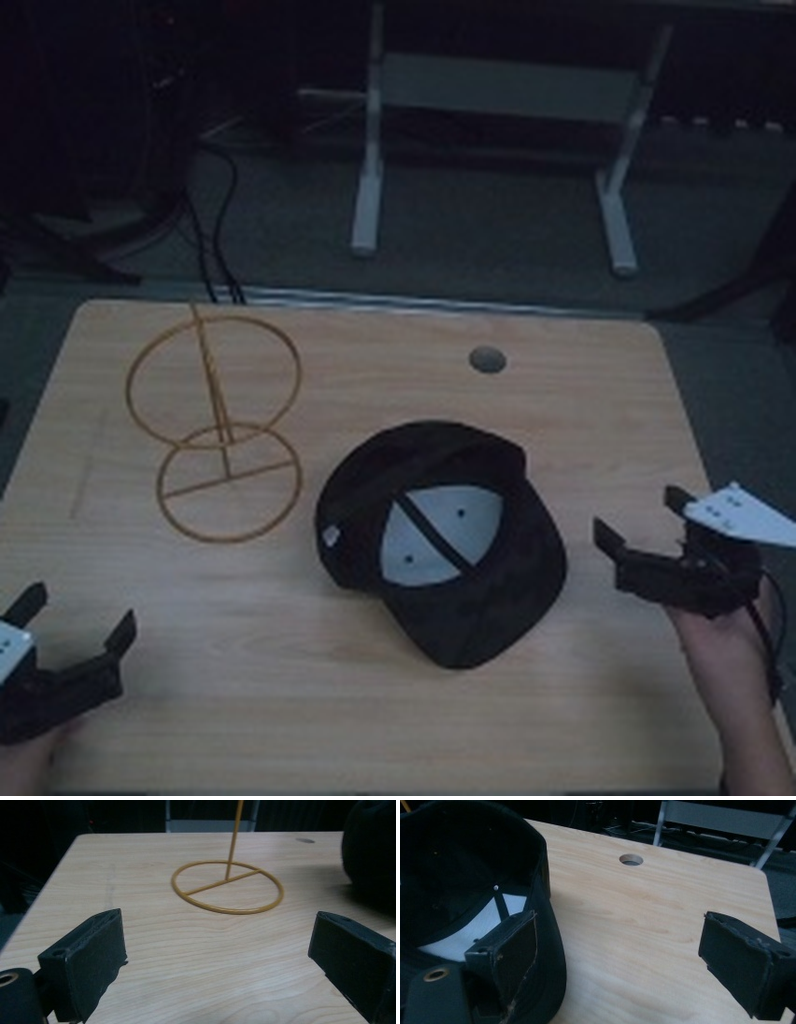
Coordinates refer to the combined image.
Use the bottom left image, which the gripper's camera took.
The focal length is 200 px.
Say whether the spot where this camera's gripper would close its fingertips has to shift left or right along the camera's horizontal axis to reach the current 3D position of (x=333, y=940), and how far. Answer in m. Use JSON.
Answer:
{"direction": "right", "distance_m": 0.045}

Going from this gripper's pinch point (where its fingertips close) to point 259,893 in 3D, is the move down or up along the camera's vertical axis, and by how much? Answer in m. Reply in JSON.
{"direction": "up", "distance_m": 0.034}

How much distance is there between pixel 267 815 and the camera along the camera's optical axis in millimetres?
2225

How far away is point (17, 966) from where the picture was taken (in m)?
0.16

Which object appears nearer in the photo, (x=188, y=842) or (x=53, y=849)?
(x=188, y=842)

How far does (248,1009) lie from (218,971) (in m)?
0.04

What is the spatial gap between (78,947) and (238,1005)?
11.8cm

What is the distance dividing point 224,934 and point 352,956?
136mm

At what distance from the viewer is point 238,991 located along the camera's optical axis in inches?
6.03

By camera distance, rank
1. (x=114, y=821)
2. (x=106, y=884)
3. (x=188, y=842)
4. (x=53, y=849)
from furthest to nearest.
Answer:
(x=114, y=821), (x=53, y=849), (x=188, y=842), (x=106, y=884)

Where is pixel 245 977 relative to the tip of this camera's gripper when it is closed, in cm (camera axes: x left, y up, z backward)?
(-2.8, -4.5, -5.0)

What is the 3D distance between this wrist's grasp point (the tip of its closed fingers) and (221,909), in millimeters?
122

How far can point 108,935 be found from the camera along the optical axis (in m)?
0.08

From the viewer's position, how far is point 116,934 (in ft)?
0.28

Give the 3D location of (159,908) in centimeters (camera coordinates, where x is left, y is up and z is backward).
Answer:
(4.5, 0.4, -23.5)

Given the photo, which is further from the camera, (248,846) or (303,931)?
(248,846)

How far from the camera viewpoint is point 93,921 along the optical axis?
0.08 meters

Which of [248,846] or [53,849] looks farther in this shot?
[53,849]

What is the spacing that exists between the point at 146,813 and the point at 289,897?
1.58 meters

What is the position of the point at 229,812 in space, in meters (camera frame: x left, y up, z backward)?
(-0.290, 0.930, -1.882)

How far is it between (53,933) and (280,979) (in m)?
0.21

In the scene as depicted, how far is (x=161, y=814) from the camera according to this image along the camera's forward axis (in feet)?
5.27

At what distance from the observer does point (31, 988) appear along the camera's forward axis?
0.05 metres

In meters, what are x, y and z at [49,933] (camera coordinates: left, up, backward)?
(0.143, -0.020, -0.192)

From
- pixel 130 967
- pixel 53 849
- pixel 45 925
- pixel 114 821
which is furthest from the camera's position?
pixel 114 821

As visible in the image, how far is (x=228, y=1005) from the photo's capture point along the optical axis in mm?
143

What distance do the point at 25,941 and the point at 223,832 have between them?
0.49 meters
